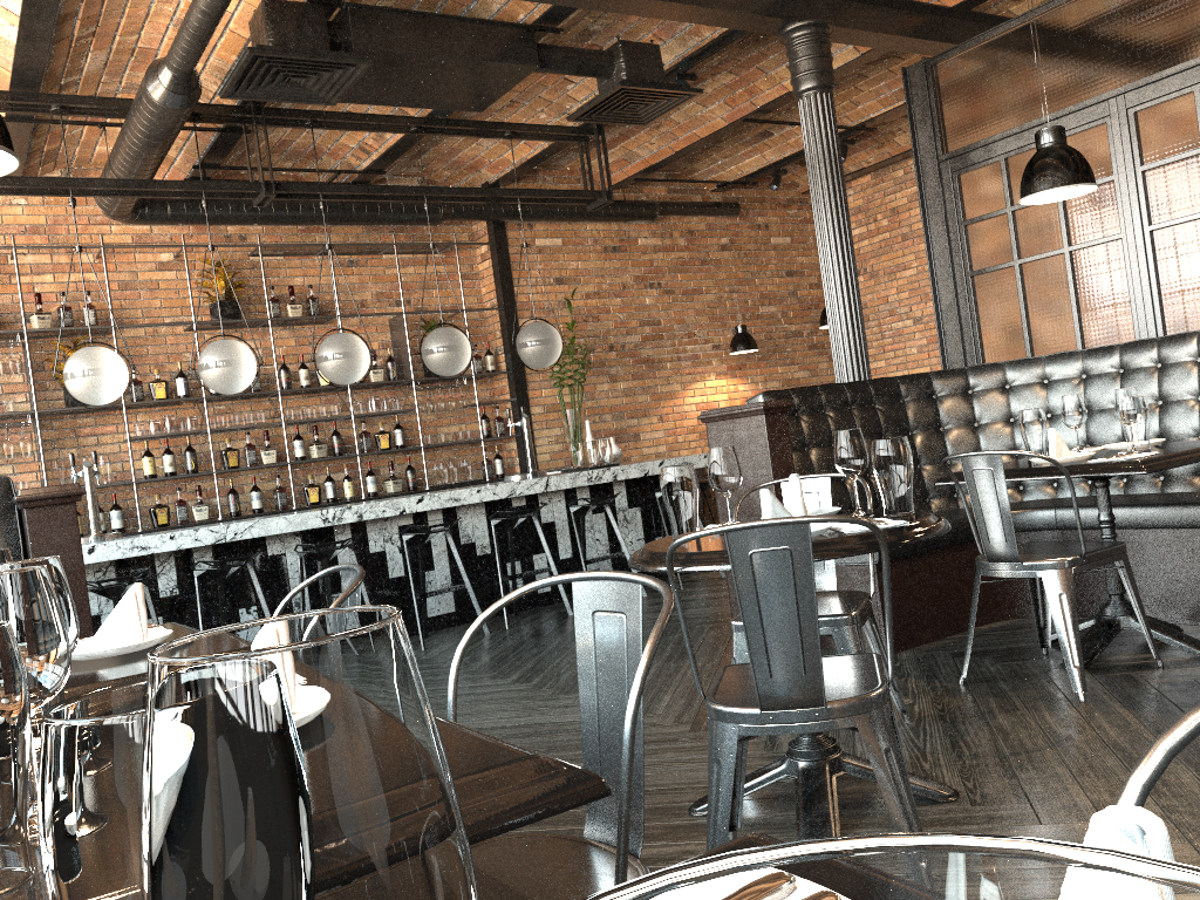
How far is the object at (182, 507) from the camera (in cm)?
784.8
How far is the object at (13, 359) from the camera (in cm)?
724.6
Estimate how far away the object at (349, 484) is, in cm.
855.1
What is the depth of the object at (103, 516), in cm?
757.1
